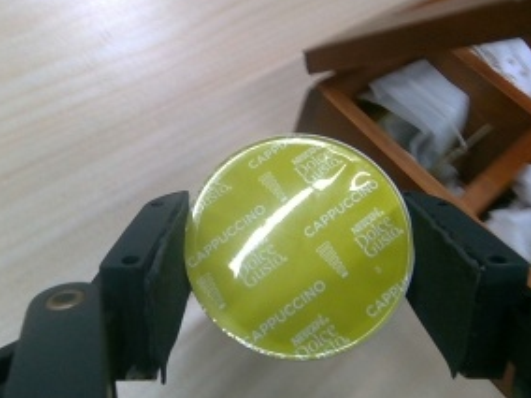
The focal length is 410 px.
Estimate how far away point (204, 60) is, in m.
0.215
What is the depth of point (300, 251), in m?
0.080
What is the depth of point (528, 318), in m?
0.064
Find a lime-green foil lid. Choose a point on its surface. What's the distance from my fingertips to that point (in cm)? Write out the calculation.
Where the fingertips would meet: at (293, 219), depth ≈ 11.2 cm
Lime-green foil lid: at (298, 243), depth ≈ 8.0 cm
Ahead = object depth - fingertip depth = 8.0 - 11.2 = -3.2 cm
Right of the fingertips ≈ -0.2 cm
Down from the fingertips ≈ 0.3 cm
Straight-line distance = √(ahead² + right² + down²) = √((-3.2)² + (-0.2)² + 0.3²) = 3.2 cm
